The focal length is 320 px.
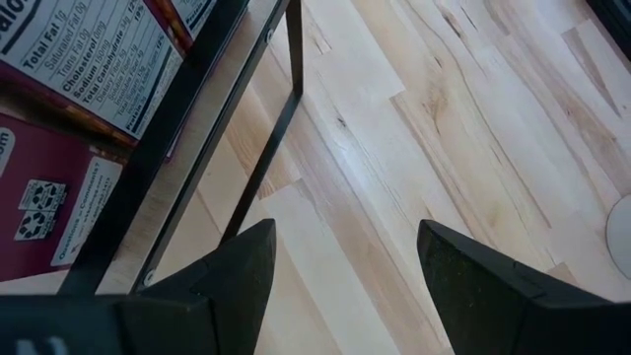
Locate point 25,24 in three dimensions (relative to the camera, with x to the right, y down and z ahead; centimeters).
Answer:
(-6.2, -3.2, 6.7)

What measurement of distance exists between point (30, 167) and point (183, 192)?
71 millimetres

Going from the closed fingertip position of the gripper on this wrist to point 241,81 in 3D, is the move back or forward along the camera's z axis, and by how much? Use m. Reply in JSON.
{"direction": "forward", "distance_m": 0.055}

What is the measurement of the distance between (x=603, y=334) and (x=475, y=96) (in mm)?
317

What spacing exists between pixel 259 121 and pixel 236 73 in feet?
0.480

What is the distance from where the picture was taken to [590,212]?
305mm

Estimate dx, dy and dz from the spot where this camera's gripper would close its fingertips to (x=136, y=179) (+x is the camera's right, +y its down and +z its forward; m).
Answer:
(-0.078, -0.018, 0.009)

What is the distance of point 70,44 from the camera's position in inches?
3.04

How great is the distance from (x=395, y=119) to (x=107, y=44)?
263mm

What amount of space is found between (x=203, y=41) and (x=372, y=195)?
0.210 metres

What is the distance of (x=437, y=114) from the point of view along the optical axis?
1.038 ft

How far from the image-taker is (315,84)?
316mm

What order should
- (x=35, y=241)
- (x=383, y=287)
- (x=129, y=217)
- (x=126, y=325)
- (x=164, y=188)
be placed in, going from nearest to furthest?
(x=126, y=325)
(x=35, y=241)
(x=129, y=217)
(x=164, y=188)
(x=383, y=287)

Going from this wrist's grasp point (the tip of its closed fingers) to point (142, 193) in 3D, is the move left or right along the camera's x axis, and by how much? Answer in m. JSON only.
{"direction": "left", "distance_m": 0.076}

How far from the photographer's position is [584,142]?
1.038ft

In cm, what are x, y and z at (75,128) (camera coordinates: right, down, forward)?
(-7.3, -1.5, 9.5)

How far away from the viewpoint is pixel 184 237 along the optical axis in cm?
28.6

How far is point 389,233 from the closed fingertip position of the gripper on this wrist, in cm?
19.7

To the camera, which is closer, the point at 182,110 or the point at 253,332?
the point at 253,332

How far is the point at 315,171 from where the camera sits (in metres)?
0.302

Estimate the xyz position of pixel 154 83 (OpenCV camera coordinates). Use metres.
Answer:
(-0.059, -0.034, 0.115)

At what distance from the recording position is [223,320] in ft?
0.213

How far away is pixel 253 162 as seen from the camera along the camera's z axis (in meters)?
0.301

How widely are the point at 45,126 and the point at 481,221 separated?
31.7 centimetres

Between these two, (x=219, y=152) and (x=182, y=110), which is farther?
(x=219, y=152)

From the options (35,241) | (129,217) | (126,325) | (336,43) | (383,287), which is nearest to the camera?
(126,325)
